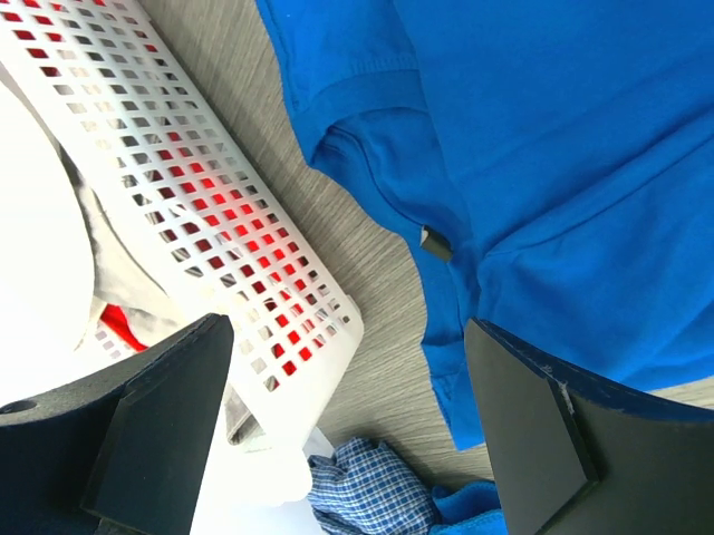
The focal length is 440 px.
State the lateral offset of the blue cloth @ (365,490) with respect to the gripper tips. Measure in cm. Reply in plain English. Answer: For the blue cloth @ (365,490): 0.8 cm to the right.
